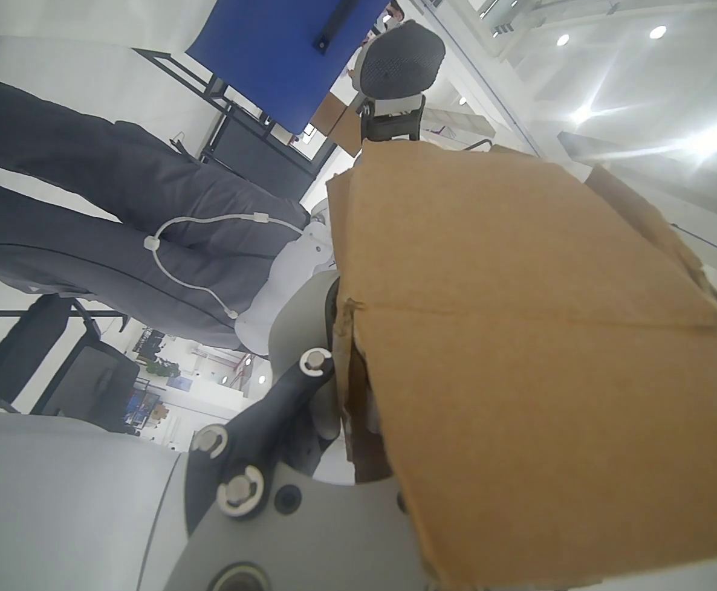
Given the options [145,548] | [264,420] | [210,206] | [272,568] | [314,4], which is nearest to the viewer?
[272,568]

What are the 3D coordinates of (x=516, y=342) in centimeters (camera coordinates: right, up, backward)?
(3.9, -1.2, -7.1)

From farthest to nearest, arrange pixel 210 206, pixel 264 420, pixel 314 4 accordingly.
pixel 210 206, pixel 314 4, pixel 264 420

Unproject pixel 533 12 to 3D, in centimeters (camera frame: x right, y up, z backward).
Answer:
(277.7, 448.9, -426.9)

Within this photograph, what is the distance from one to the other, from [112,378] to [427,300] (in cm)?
190.3

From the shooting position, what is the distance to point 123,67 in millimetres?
1420

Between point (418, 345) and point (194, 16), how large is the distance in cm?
48.6

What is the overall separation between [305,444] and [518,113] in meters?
6.022

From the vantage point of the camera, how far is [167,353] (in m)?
4.439

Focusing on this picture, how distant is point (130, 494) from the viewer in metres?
0.242

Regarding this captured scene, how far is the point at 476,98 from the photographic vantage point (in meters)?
4.653

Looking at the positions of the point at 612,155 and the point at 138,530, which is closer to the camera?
the point at 138,530

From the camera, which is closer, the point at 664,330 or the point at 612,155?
the point at 664,330

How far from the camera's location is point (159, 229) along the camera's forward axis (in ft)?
2.191

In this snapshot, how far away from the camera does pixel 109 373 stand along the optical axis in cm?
139.7

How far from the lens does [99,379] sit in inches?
52.88

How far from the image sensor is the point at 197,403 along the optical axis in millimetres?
4380

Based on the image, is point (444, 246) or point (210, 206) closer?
point (444, 246)

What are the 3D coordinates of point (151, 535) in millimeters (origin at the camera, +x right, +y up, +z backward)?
(-177, -206, -225)

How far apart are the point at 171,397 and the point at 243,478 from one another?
5.278 metres

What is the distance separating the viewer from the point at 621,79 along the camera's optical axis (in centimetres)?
358.8

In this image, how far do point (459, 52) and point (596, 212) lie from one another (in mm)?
5621

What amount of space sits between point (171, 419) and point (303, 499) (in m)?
5.221
